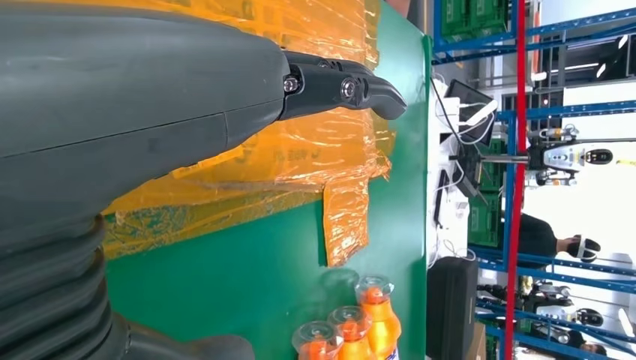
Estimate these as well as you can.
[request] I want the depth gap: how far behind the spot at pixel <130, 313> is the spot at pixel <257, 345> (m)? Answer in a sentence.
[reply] From the viewpoint, the spot at pixel <257, 345> is farther than the spot at pixel <130, 313> by approximately 0.114 m.
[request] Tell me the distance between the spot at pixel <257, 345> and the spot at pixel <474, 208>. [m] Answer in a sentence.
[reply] The spot at pixel <257, 345> and the spot at pixel <474, 208> are 2.546 m apart.
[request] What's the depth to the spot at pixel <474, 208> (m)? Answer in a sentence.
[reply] As far as I can tell, the spot at pixel <474, 208> is 2.548 m from the camera.
